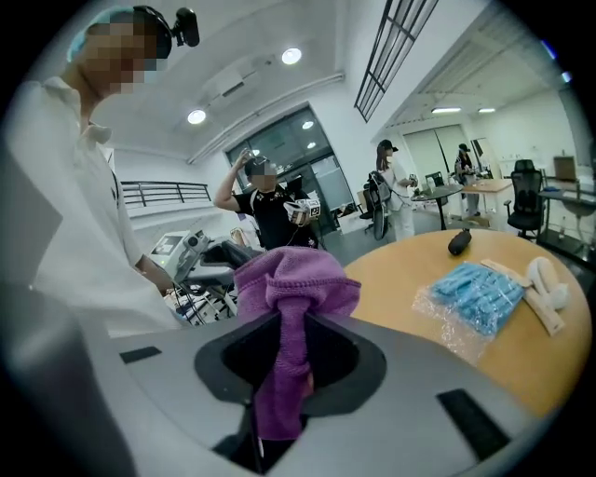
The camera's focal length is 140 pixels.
| larger camera distance the spot at pixel <260, 219> or the spot at pixel <390, 256> | The spot at pixel <260, 219> |
| farther of the spot at pixel <182, 144> and the spot at pixel <276, 233> | The spot at pixel <182, 144> |
| the spot at pixel <300, 189> camera range | 938 millimetres |
| the spot at pixel <175, 200> z distance from camera | 3292 millimetres |
| the spot at pixel <276, 233>–the spot at pixel <182, 144> distance | 5436 millimetres |
| estimated depth of the spot at pixel <241, 176> | 4614 millimetres |
| range the spot at pixel <260, 219> to the spot at pixel <241, 176> | 4565 millimetres |
| line length the spot at pixel <390, 256> to the spot at pixel <175, 200> | 4927 millimetres |
